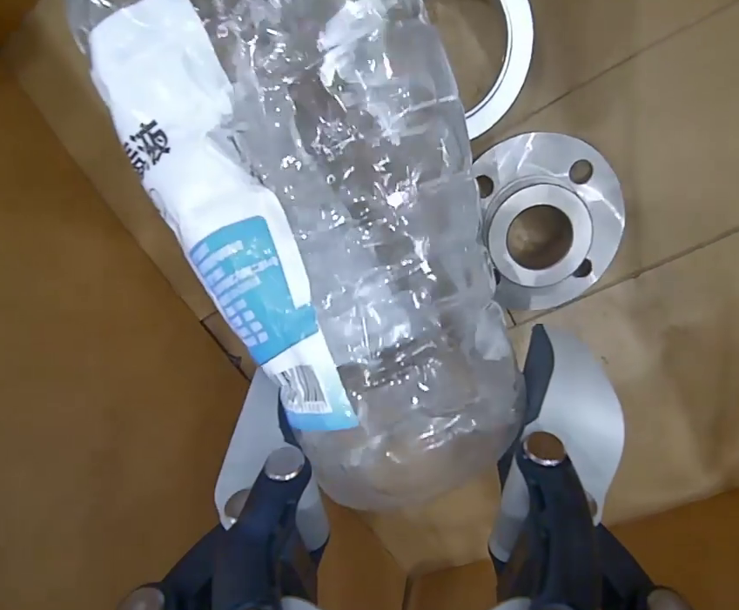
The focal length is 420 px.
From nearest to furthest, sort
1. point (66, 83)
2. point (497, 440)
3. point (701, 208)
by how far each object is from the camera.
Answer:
point (497, 440) < point (701, 208) < point (66, 83)

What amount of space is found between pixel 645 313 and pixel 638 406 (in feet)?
0.130

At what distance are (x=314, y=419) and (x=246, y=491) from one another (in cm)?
2.1

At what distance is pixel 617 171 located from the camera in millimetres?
131

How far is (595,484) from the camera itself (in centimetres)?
7.3

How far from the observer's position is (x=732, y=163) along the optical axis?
0.393ft

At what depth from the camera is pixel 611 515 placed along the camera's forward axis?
6.68 inches

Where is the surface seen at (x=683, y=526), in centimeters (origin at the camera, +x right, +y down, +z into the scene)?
(12.8, 9.2, 15.1)

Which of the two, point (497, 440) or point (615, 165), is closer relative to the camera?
point (497, 440)

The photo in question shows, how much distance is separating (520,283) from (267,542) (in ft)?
0.373

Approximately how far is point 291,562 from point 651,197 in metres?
0.145

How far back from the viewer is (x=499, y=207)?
0.139 meters

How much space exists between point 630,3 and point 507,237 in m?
0.077

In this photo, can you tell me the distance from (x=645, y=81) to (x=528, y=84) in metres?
0.035

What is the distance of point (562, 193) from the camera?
133 mm

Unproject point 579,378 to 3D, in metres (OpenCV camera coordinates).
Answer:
(0.045, 0.017, 0.086)

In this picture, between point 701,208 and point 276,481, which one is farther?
point 701,208

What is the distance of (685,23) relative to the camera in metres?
0.112

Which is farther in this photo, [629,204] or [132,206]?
[132,206]

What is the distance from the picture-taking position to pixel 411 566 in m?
0.211

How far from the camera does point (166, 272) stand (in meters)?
0.189

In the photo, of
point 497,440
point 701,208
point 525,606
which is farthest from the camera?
point 701,208

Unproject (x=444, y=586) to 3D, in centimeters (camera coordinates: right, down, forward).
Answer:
(3.6, 14.2, 19.8)
